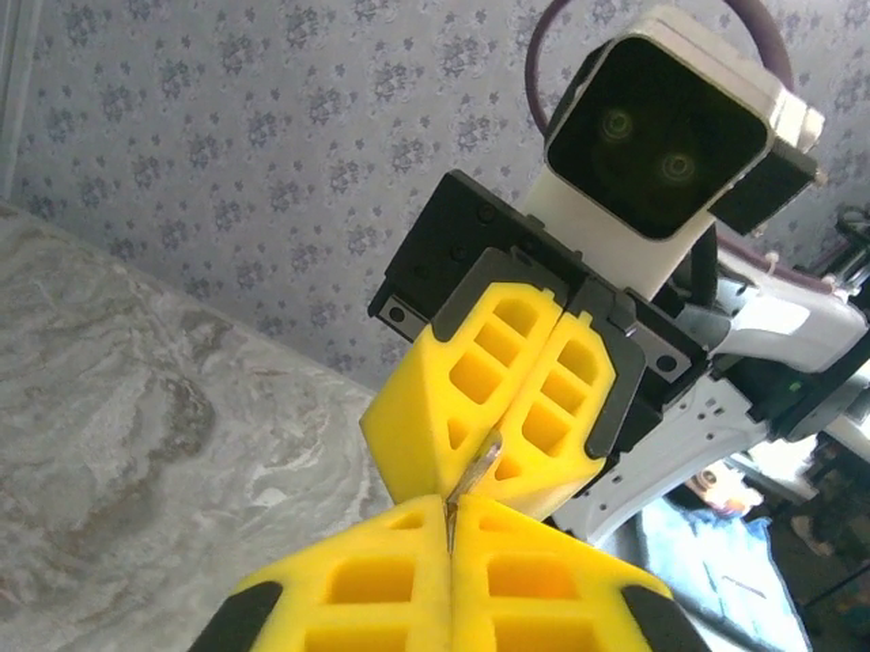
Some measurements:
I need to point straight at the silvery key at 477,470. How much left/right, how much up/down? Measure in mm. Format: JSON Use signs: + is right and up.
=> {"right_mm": 5, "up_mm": 3}
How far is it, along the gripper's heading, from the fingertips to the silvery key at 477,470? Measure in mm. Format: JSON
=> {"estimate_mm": 11}
